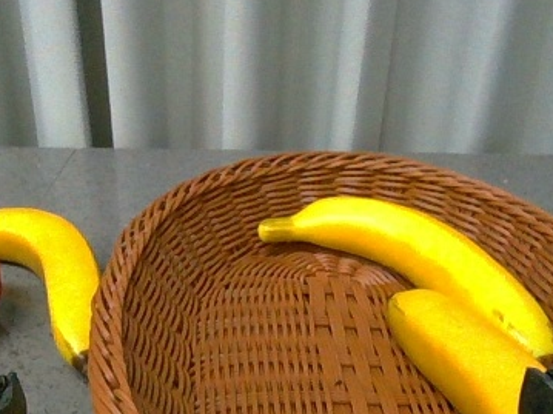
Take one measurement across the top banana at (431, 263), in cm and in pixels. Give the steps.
Real size ~ 15.8 cm
Opposite edges: (303, 209), (542, 311)
Size in pixels = sqrt((542 - 303)**2 + (311 - 209)**2) = 260 px
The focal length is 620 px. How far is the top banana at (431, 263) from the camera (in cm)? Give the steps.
Depth = focal length * real size / size in pixels = 620 * 15.8 / 260 = 37.7 cm
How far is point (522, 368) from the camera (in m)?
0.265
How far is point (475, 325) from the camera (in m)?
0.297
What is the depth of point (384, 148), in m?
0.681
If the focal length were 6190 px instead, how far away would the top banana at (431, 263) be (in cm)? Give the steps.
Depth = focal length * real size / size in pixels = 6190 * 15.8 / 260 = 376.2 cm
